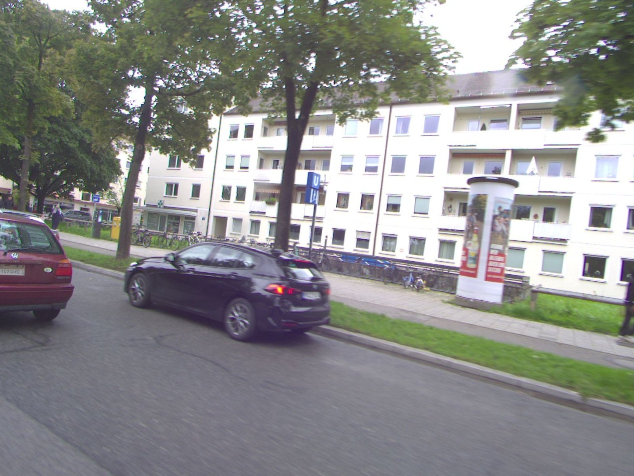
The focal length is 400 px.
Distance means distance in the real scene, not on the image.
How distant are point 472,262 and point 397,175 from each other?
62.2 feet

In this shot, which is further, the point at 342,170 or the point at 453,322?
the point at 342,170

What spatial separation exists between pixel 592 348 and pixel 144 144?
1385 centimetres

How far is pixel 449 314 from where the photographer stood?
10700 mm

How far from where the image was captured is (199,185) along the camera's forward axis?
41.7m

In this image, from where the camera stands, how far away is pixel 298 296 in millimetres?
6291

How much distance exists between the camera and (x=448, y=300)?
13.4m

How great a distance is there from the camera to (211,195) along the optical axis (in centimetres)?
4062

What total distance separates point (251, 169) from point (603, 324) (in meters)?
31.9

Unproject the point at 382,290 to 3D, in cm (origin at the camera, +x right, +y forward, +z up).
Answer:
(235, 1445, -183)

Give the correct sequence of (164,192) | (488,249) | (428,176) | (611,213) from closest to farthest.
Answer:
(488,249)
(611,213)
(428,176)
(164,192)

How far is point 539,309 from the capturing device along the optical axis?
11.8m

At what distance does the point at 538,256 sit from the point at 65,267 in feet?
87.9

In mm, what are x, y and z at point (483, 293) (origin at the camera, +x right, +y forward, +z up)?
(5166, 12329, -1657)

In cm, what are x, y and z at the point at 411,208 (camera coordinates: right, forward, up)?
(704, 3002, 209)

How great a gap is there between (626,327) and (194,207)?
3829 cm

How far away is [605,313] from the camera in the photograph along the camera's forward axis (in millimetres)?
13569

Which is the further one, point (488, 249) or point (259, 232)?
point (259, 232)

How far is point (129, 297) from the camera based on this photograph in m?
7.79

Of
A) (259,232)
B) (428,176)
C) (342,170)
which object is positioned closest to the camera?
(428,176)

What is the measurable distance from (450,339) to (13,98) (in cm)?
2002

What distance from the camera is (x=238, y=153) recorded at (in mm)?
39210

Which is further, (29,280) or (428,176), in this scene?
(428,176)
